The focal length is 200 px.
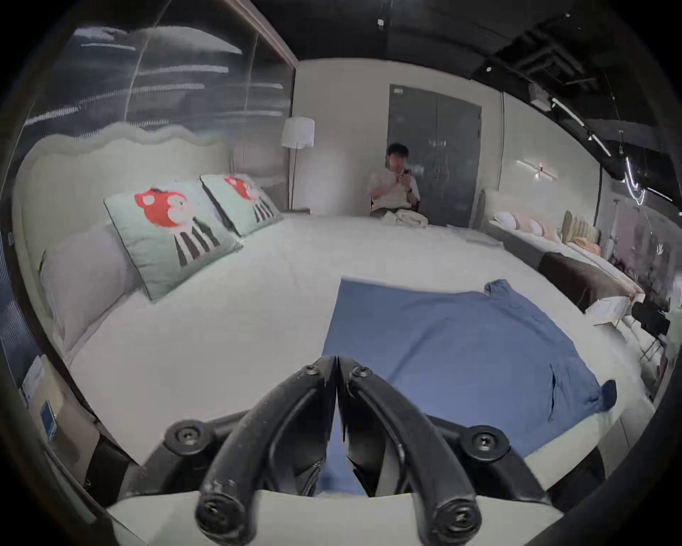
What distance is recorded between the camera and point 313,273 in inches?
22.67

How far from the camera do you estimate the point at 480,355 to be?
12.02 inches

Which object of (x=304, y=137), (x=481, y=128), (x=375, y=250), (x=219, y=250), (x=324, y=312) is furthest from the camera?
(x=481, y=128)

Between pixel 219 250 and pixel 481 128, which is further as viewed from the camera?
pixel 481 128

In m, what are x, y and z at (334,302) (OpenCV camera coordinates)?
(-0.017, 0.067, 0.455)

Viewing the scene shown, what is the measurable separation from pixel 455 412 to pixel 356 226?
3.267ft

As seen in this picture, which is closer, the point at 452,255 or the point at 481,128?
the point at 452,255

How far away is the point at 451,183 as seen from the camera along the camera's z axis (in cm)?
251.4

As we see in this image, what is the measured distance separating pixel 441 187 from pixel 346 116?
1698 millimetres

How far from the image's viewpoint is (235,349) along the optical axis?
0.309 m

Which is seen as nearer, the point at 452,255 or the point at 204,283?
the point at 204,283

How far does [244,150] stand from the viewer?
1.521 meters

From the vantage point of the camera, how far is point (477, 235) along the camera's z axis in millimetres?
1131

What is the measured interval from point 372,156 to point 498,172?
204.2cm

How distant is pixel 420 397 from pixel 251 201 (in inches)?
42.09

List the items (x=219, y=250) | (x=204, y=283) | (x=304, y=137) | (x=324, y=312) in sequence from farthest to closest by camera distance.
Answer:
(x=304, y=137) → (x=219, y=250) → (x=204, y=283) → (x=324, y=312)

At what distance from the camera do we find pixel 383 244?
2.767 ft

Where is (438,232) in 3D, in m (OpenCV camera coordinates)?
(0.604, -0.250, 1.150)

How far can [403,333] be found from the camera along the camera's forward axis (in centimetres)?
36.6

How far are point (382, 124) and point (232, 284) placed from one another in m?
2.857

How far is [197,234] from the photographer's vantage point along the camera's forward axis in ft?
1.760

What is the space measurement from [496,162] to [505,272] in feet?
9.415

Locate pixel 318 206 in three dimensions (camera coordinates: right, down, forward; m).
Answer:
(-0.339, -0.971, 2.855)
